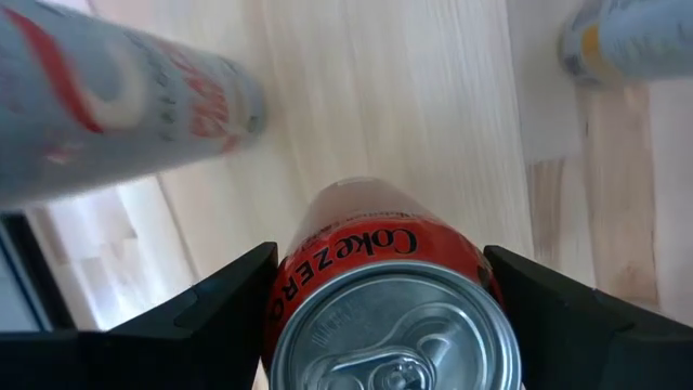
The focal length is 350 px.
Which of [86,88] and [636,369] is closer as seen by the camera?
[636,369]

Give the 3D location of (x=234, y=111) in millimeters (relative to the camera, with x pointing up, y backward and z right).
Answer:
(42, -168, -55)

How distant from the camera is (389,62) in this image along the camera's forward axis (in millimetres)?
198

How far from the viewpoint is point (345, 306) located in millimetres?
76

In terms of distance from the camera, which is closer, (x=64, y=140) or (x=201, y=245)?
(x=64, y=140)

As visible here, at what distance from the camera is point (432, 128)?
20.4 centimetres

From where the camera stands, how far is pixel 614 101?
22.8 centimetres

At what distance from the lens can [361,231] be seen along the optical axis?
82 mm

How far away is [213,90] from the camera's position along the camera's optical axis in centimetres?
14.8

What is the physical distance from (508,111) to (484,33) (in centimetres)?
4.4

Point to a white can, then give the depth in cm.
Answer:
(119,108), 9.6 cm

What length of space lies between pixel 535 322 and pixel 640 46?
15.4 cm

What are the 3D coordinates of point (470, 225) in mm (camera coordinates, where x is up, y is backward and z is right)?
(-17, -214, 74)

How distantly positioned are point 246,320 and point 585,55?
22.5 centimetres

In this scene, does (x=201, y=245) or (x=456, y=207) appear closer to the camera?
(x=456, y=207)

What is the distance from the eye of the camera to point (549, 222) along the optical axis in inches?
9.93

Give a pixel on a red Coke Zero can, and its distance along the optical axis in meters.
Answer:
(379, 271), 0.074 meters

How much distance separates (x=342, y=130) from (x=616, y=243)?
213 millimetres

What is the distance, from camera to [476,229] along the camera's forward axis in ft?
0.704
